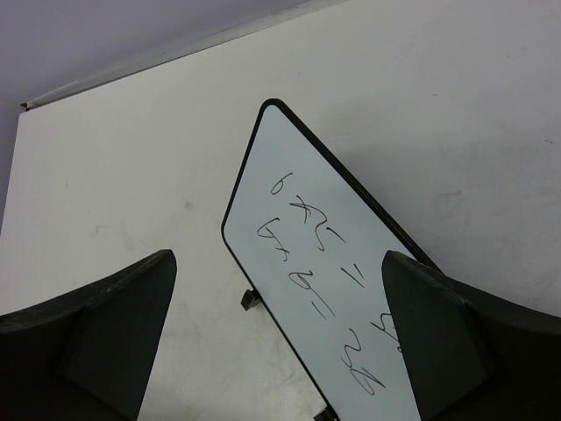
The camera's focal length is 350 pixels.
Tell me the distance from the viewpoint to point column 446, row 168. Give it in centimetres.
I'd say 37.1 cm.

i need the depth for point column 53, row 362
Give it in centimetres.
Roughly 7.2 cm.

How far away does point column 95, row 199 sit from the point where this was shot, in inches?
Its depth is about 23.6 in.

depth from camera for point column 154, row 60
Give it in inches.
Close to 24.1 in.

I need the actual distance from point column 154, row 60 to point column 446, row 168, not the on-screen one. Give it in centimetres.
Straight line: 51.9 cm.

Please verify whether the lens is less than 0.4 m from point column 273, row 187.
yes

